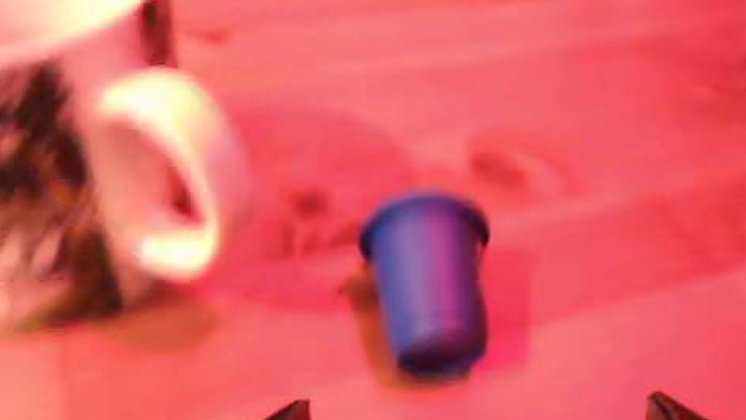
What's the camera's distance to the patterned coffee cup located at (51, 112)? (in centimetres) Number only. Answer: 14.4
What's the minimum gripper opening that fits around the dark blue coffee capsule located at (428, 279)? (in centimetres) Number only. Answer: 2.7
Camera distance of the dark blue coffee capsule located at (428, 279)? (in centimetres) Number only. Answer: 17.5
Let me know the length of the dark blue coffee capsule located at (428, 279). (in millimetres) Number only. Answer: 47
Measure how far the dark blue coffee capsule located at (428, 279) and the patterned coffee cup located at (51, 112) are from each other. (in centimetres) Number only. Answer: 8.8
